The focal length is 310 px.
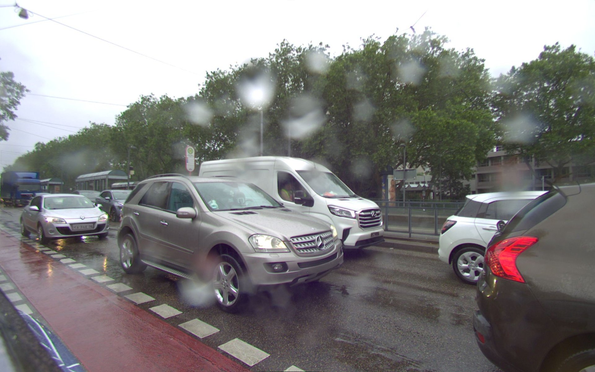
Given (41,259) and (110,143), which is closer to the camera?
(41,259)

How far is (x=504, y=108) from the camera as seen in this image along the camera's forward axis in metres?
42.7

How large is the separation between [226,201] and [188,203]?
1.51 meters

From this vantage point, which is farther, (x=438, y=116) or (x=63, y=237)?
(x=438, y=116)

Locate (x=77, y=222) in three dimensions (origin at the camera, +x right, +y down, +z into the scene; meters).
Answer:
(-6.38, 1.09, 9.18)

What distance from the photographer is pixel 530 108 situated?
41.8 meters

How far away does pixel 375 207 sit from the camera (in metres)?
7.02

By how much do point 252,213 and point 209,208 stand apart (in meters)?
0.59

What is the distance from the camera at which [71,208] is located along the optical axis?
35.4 feet

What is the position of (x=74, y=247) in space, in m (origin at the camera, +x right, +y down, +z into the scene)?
(-6.33, 1.76, 8.96)

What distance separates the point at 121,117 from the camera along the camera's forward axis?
71344 millimetres

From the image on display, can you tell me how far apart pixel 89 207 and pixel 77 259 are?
150cm

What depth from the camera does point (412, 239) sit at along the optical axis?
27.8 ft

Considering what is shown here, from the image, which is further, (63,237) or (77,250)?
(63,237)

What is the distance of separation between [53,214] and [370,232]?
900 cm

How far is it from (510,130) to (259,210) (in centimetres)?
4732

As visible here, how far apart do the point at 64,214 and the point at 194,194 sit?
7.03 meters

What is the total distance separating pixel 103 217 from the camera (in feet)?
32.6

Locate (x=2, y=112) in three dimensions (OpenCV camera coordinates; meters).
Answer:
(-31.44, -7.57, 33.50)

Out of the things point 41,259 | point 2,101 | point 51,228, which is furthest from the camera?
point 2,101

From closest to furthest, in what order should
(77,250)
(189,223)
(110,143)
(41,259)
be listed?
1. (189,223)
2. (41,259)
3. (77,250)
4. (110,143)

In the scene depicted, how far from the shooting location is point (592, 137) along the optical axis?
4408 centimetres

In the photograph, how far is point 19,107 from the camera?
33622 millimetres
